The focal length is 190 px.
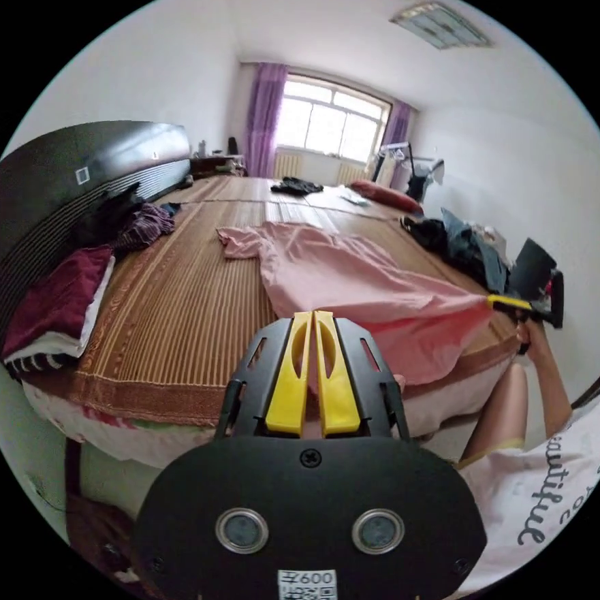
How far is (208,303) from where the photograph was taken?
0.525m

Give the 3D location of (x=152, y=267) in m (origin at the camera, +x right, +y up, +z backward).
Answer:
(-0.555, 0.129, -0.605)

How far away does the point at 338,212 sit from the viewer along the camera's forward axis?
1.378 meters

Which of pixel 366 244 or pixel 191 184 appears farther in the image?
pixel 191 184

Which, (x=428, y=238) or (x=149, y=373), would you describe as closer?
(x=149, y=373)

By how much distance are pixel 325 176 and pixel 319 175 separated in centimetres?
19.5

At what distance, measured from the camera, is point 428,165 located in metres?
3.077

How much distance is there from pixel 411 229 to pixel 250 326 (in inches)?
55.20

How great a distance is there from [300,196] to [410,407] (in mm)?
1699

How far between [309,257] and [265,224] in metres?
0.369

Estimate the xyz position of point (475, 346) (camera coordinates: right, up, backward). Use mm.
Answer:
(709, -177, -560)

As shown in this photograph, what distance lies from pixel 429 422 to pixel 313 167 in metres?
5.742

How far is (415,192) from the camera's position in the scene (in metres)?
3.174

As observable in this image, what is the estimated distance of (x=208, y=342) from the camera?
1.417ft

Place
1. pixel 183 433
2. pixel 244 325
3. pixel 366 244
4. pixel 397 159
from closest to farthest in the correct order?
1. pixel 183 433
2. pixel 244 325
3. pixel 366 244
4. pixel 397 159

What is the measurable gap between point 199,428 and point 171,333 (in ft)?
0.822

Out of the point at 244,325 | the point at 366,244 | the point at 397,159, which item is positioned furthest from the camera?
the point at 397,159

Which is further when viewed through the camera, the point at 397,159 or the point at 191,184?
the point at 397,159

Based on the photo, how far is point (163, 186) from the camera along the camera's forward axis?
4.845 feet

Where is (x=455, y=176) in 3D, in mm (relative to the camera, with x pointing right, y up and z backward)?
(3533, 2963, -3046)

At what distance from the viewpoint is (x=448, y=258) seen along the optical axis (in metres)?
1.090

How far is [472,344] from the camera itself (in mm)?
566

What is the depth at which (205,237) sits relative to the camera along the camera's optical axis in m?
0.806
